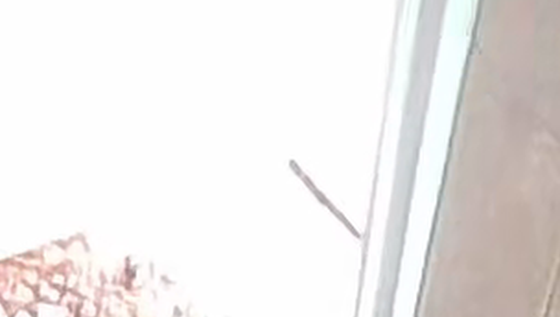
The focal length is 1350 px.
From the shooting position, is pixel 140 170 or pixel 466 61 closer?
pixel 466 61

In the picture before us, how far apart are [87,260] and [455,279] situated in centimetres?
72.8

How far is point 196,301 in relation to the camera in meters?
1.775

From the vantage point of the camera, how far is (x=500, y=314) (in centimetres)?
113.6

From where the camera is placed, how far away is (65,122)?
1930 millimetres

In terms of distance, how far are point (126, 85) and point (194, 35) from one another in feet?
0.511

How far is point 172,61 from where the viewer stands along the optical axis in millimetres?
2040

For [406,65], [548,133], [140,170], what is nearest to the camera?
[548,133]

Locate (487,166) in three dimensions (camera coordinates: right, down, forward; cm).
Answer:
(16.8, 0.7, 110.9)

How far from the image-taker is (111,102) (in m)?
1.969

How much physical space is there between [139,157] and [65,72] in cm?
19.4

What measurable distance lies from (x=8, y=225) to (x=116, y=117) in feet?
0.790

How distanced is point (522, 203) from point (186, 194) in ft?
2.860

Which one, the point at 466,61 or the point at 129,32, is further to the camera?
the point at 129,32

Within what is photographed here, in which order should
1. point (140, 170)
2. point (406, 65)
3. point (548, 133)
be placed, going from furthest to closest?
point (140, 170), point (406, 65), point (548, 133)

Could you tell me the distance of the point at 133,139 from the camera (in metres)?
1.929

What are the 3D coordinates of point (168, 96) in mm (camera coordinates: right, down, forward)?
(-165, -91, 1991)

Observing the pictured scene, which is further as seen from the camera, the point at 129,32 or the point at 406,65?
the point at 129,32

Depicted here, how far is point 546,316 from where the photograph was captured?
3.464 ft

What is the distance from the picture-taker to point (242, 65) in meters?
2.046

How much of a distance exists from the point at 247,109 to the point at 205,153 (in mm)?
99

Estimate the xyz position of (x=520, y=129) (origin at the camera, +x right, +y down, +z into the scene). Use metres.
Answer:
(0.184, -0.022, 1.052)

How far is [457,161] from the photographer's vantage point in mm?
1144
